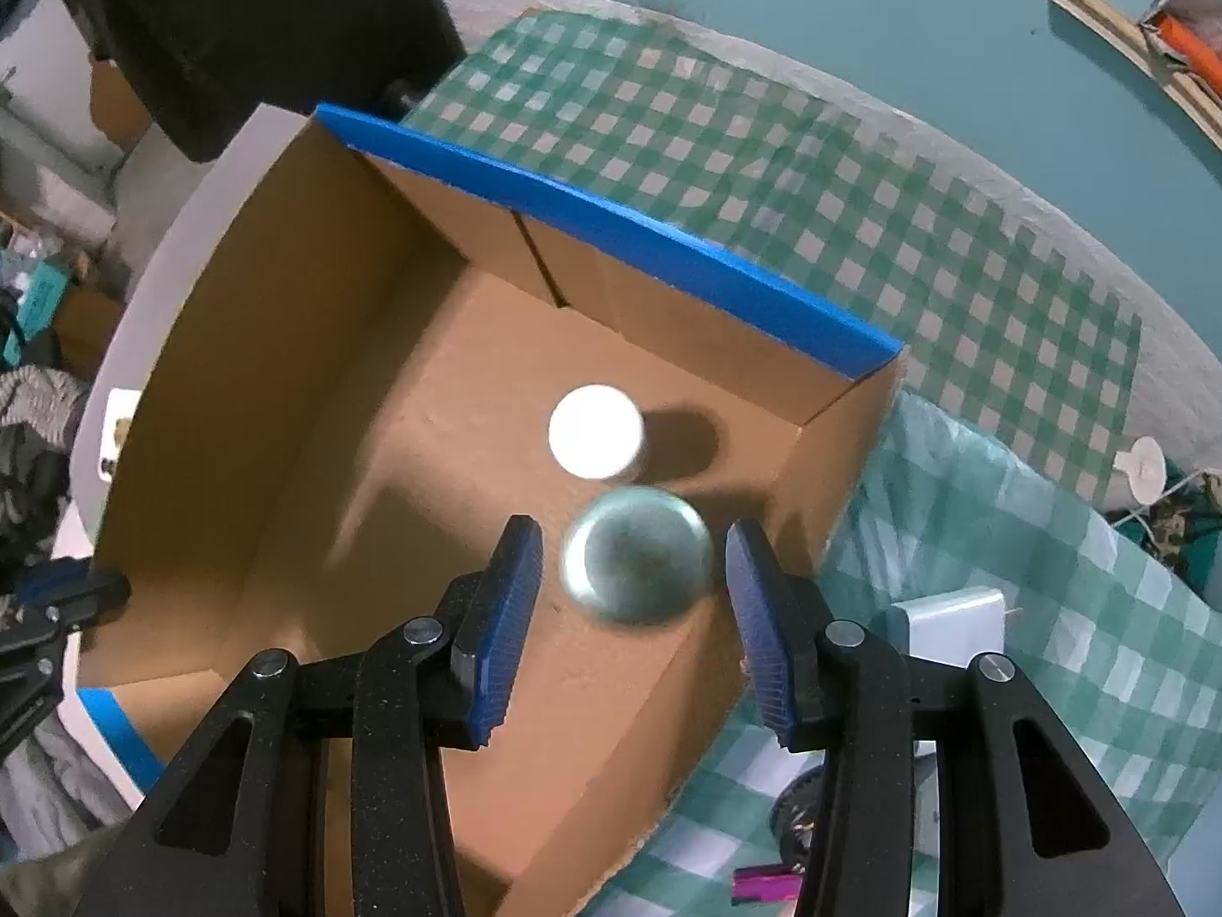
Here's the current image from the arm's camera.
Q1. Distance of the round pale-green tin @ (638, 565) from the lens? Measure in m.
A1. 0.155 meters

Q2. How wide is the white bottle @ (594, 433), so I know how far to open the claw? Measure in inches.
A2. 1.3 inches

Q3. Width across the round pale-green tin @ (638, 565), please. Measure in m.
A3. 0.047 meters

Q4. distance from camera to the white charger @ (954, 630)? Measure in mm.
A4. 173 millimeters

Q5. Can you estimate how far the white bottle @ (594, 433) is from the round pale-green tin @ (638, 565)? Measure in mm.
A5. 45 millimeters

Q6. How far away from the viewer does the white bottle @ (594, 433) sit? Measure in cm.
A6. 17.3 centimeters

